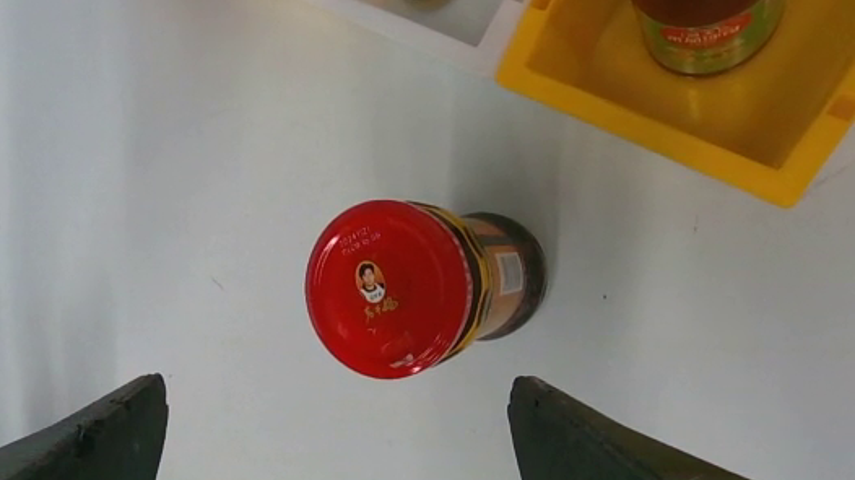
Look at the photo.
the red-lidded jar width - 5.7 cm
